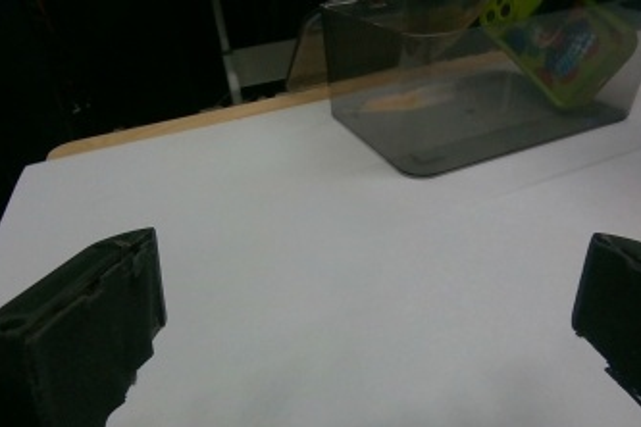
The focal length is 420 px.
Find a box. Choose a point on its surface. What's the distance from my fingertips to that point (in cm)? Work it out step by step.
Where the fingertips would meet: at (364, 258), depth ≈ 11.4 cm
Box: at (472, 79), depth ≈ 27.3 cm
Forward = object depth - fingertip depth = 27.3 - 11.4 = 15.9 cm
Right of the fingertips ≈ 8.4 cm
Down from the fingertips ≈ -10.7 cm
Straight-line distance = √(forward² + right² + down²) = √(15.9² + 8.4² + (-10.7)²) = 20.9 cm
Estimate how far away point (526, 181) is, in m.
0.292
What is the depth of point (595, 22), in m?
0.286
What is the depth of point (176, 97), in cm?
158.3
